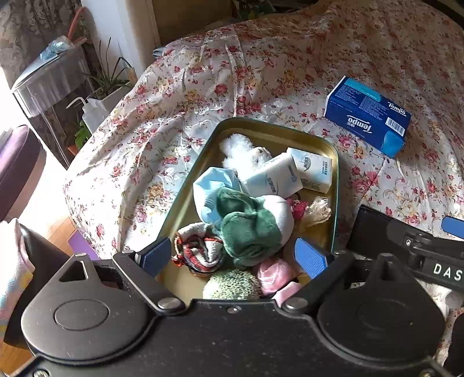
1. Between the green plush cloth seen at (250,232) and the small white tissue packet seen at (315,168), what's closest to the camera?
The green plush cloth
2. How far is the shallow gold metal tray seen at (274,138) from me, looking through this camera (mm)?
350 millimeters
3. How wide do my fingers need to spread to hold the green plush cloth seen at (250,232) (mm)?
51 millimeters
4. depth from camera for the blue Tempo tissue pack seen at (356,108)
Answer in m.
0.301 meters
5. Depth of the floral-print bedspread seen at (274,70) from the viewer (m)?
0.383 meters
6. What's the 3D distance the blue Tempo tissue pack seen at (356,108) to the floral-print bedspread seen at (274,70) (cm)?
18.1 centimeters
